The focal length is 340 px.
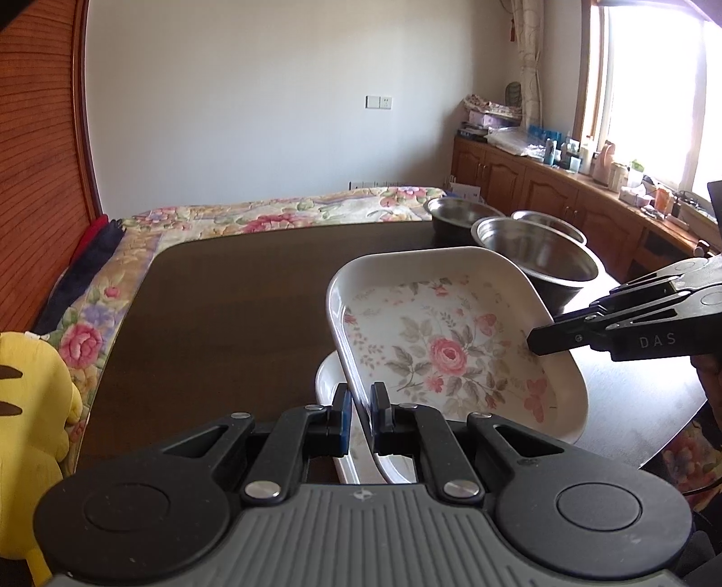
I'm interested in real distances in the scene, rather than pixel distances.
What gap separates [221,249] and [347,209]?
0.938m

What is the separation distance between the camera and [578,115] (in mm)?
1407

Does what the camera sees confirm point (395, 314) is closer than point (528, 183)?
Yes

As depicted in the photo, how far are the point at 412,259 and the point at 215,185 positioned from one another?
81.23 inches

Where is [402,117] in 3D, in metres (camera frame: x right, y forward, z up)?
(0.248, 1.939, 1.294)

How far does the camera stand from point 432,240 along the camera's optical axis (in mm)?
473

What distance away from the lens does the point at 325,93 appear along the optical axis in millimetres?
1723

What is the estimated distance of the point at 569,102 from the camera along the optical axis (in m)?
1.436

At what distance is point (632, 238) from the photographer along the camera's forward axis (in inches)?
39.75

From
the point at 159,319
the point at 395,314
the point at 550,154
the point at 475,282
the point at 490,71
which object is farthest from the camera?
the point at 490,71

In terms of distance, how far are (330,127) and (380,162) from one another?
42.2 centimetres

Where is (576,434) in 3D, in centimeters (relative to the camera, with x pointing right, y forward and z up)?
(12.0, 15.3, -6.9)

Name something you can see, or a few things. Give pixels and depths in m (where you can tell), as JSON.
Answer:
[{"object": "yellow plush toy", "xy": [32, 406]}, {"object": "floral plate", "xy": [446, 356], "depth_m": 0.197}, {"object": "dark tabletop", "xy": [235, 316], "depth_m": 0.313}]

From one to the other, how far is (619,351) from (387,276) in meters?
0.143

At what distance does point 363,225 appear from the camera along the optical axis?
498mm

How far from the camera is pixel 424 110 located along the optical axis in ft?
6.356

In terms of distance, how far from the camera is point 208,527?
0.141 feet

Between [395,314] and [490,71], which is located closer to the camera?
[395,314]
